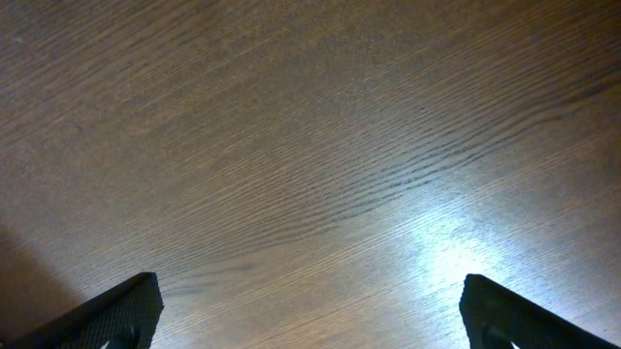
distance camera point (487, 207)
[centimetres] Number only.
25.5

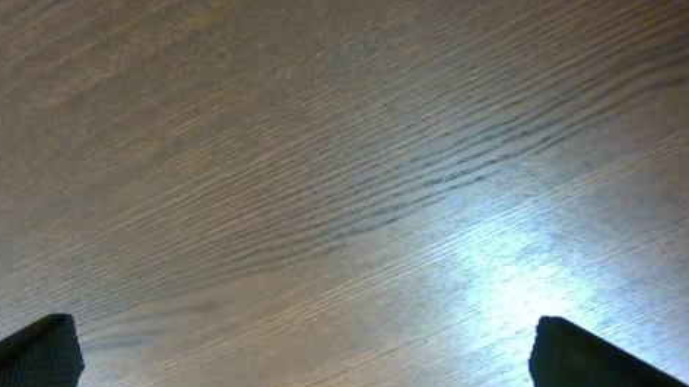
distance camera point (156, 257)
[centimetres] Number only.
24.9

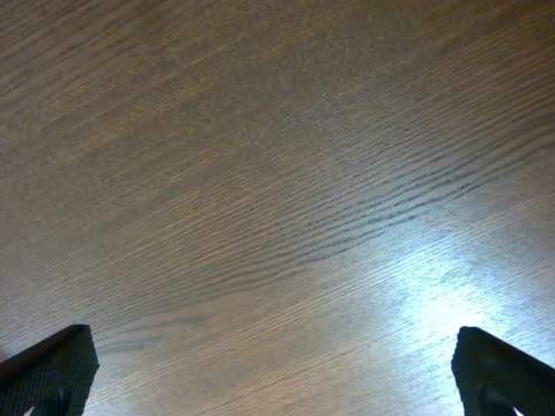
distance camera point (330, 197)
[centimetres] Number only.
24.0

